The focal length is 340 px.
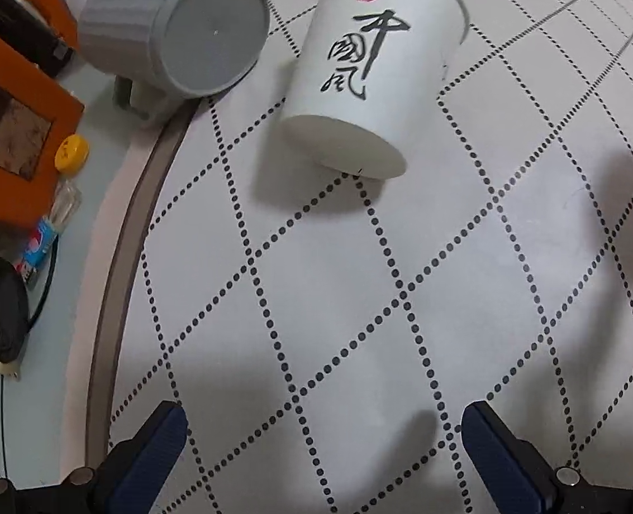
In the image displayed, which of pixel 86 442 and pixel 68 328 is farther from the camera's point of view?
pixel 68 328

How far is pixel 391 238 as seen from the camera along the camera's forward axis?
14.1cm

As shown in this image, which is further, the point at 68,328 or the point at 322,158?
the point at 68,328

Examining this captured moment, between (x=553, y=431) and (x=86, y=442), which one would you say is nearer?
(x=553, y=431)

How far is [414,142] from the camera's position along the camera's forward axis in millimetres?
117

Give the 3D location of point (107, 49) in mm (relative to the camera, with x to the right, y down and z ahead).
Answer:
(-115, -121, 139)

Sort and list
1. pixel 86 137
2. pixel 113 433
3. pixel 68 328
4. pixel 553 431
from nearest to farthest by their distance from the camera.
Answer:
pixel 553 431 < pixel 113 433 < pixel 68 328 < pixel 86 137

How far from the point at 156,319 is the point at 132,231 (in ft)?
0.17

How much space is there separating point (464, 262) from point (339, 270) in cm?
5.2

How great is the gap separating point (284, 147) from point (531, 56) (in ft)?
0.54

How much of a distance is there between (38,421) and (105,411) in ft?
0.28

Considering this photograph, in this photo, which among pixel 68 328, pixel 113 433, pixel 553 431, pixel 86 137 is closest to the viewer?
pixel 553 431

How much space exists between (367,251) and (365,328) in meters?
0.03

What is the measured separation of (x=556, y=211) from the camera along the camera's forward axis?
0.13m

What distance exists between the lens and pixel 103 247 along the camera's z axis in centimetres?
16.9

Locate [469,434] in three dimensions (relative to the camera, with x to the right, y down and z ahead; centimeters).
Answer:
(5.3, 5.9, 9.8)

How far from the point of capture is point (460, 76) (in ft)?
0.51

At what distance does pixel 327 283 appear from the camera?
0.464ft

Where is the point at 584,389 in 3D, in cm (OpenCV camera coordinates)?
(12.0, 5.4, 10.9)

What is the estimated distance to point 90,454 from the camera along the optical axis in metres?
0.14

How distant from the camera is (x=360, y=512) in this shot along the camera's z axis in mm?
114

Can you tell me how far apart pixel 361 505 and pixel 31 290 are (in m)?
0.25

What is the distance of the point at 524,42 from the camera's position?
0.517ft
